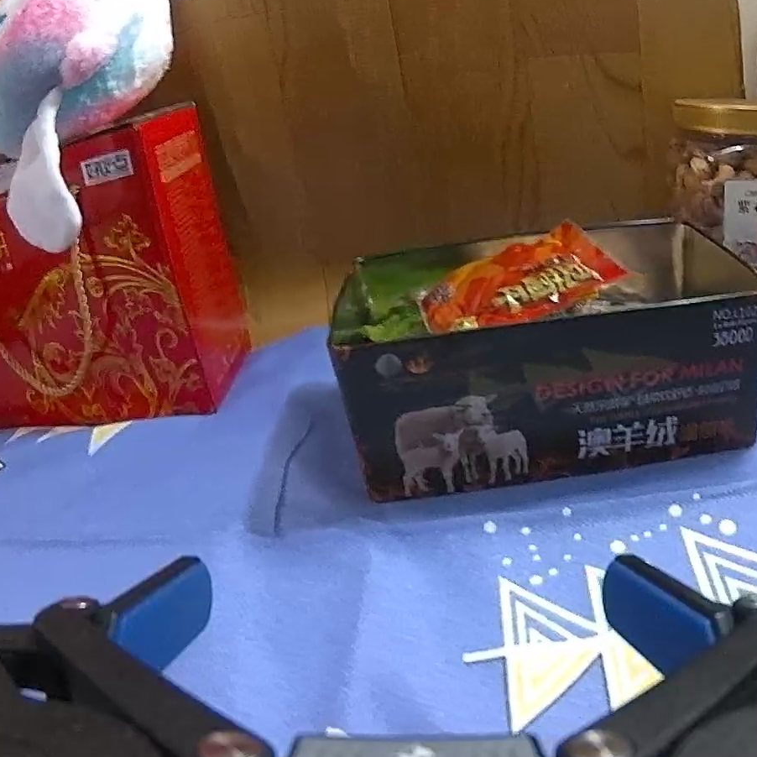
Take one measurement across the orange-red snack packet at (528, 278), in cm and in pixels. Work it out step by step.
Actual span ≈ 9.2 cm
Endpoints: (422, 316), (605, 252)
Apparent span = √((605 - 422)² + (316 - 252)²) = 194 px
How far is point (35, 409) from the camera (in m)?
0.392
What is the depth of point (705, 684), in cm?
6.8
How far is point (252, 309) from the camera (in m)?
0.479
